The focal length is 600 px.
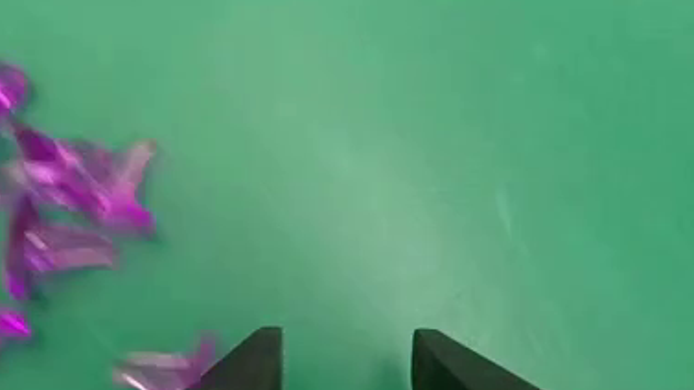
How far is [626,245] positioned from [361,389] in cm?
6.6

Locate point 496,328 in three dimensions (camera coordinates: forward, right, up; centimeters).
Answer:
(12.8, 3.1, -2.8)

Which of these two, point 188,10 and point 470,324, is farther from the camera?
point 188,10

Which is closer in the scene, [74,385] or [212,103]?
[74,385]

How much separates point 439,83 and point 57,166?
90mm

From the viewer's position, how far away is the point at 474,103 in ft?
0.482

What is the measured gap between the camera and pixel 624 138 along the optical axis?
0.145 m

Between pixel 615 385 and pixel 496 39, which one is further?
pixel 496 39

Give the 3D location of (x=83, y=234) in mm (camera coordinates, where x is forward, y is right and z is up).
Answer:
(128, -59, -9)

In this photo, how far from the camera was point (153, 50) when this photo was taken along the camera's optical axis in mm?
148

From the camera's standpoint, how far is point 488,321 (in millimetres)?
129

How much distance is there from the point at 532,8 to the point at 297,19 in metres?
0.058

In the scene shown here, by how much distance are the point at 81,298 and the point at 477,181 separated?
92 millimetres

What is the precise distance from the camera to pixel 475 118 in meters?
0.146

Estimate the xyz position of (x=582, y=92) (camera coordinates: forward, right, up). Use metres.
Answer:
(0.149, 0.055, 0.024)

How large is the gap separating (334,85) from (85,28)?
0.064 metres

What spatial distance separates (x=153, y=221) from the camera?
0.132m

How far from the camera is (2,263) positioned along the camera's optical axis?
126mm

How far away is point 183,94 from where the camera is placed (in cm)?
14.4

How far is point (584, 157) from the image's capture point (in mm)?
143
